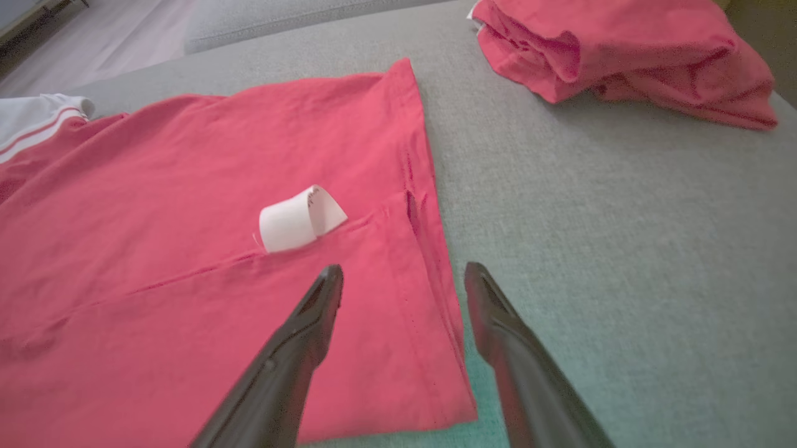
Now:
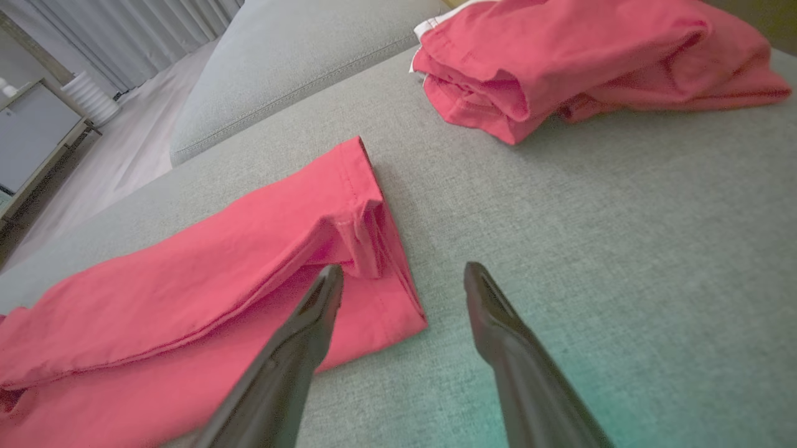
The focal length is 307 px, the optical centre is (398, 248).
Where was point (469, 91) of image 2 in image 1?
[524, 48]
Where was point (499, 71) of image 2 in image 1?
[564, 32]
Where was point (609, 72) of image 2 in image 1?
[650, 60]
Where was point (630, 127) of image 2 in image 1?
[648, 117]
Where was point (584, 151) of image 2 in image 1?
[607, 126]
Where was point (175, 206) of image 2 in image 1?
[208, 85]
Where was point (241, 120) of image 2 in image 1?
[270, 23]
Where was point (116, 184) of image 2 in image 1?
[99, 64]
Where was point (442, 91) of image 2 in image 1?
[495, 43]
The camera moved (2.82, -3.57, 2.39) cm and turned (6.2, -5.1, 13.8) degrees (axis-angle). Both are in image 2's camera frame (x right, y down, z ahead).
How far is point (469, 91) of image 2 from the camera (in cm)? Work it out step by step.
Match in image 1: (524, 48)
Lens distortion: small
Corrected for the turn = (524, 48) rotated by (-6.2, 5.1, -13.8) degrees = (501, 61)
Parallax in x = 501 - 469 = 32 px
Pixels from centre = 501 - 398 = 103 px
Depth = (focal length * move right - pixels from centre * move ahead) / parallax = (307 * 2.82 - 103 * 2.39) / 32 = (865.74 - 246.17) / 32 = 619.57 / 32 = 19.4 cm
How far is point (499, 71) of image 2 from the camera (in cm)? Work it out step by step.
Match in image 1: (564, 32)
Lens distortion: small
Corrected for the turn = (564, 32) rotated by (-6.2, 5.1, -13.8) degrees = (535, 36)
Parallax in x = 535 - 499 = 36 px
Pixels from centre = 535 - 398 = 137 px
Depth = (focal length * move right - pixels from centre * move ahead) / parallax = (307 * 2.82 - 137 * 2.39) / 36 = (865.74 - 327.43) / 36 = 538.31 / 36 = 15.0 cm
